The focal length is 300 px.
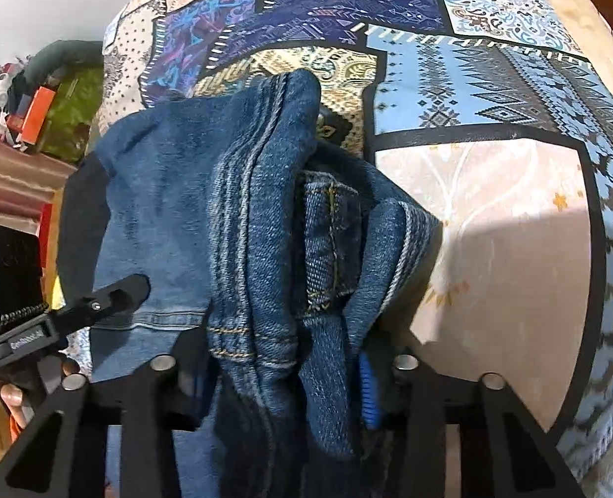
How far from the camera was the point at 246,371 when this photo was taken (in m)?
0.086

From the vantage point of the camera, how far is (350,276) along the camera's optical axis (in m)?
0.093

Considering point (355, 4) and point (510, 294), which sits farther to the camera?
point (355, 4)

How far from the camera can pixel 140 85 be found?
0.344 m

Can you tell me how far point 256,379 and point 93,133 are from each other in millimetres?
1163

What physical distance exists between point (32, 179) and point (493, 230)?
1945mm

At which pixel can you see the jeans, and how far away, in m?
[249,219], 0.082 m

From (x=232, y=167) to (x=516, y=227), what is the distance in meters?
0.090

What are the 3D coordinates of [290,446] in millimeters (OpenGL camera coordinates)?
(-4, -68, -88)

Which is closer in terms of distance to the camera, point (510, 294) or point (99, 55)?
point (510, 294)

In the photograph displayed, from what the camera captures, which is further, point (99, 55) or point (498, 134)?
point (99, 55)

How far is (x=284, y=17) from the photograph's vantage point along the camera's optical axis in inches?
7.53

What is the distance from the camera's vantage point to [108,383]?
68 millimetres

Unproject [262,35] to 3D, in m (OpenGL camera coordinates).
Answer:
(-0.030, 0.162, -0.188)

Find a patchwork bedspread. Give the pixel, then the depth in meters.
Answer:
[462, 66], 0.126 meters

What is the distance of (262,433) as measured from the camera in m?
0.088

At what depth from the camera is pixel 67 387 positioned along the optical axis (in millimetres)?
58

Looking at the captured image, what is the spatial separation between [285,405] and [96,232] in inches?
13.90

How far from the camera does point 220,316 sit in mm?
86
